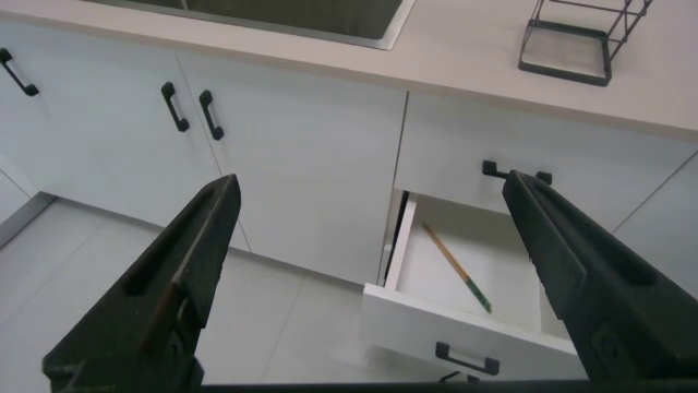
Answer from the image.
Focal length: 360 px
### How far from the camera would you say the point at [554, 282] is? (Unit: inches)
That's 4 inches.

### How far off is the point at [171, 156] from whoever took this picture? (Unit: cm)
The camera is 83 centimeters from the point at [171, 156].

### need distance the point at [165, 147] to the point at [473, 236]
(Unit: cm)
Roughly 73 centimeters in a straight line.

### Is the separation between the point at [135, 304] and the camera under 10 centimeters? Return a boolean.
True

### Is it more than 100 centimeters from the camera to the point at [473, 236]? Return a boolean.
False

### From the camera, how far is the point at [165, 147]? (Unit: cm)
Looks like 81 centimeters.

